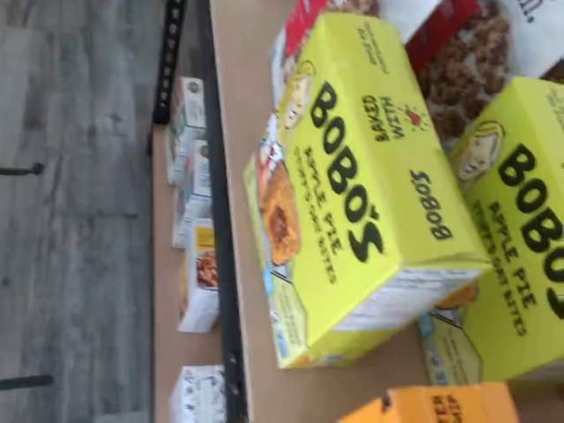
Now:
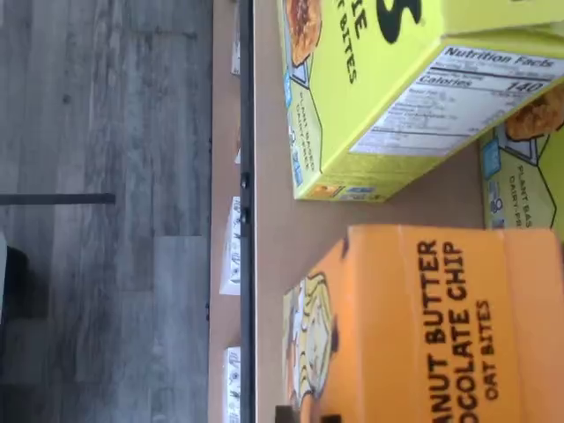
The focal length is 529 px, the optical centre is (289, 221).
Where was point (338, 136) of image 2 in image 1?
[323, 319]
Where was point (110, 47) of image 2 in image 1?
[52, 230]
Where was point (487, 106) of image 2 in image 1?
[427, 297]
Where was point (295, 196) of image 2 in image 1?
[280, 367]
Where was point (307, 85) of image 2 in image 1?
[289, 280]
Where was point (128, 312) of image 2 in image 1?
out of view
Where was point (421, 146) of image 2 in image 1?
[383, 323]
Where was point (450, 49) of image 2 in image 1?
[405, 270]
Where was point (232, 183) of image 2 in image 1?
[177, 351]
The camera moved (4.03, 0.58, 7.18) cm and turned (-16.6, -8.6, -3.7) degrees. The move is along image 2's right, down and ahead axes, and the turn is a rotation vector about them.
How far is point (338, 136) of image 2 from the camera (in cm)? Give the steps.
In image 1: (323, 319)
Lens distortion: small
Without the rotation = (323, 319) rotated by (16.6, 8.6, 3.7) degrees = (402, 169)
Parallax in x = 402 - 338 = 64 px
Pixels from centre = 402 - 289 = 113 px
Depth = (focal length * move right - pixels from centre * move ahead) / parallax = (529 * 4.03 - 113 * 7.18) / 64 = (2131.87 - 811.34) / 64 = 1320.53 / 64 = 20.6 cm
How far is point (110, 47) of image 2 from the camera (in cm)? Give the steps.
In image 1: (52, 230)
Lens distortion: small
Without the rotation = (52, 230) rotated by (16.6, 8.6, 3.7) degrees = (140, 64)
Parallax in x = 140 - 110 = 30 px
Pixels from centre = 140 - 289 = -149 px
Depth = (focal length * move right - pixels from centre * move ahead) / parallax = (529 * 4.03 - (-149) * 7.18) / 30 = (2131.87 - (-1069.82)) / 30 = 3201.69 / 30 = 106.7 cm
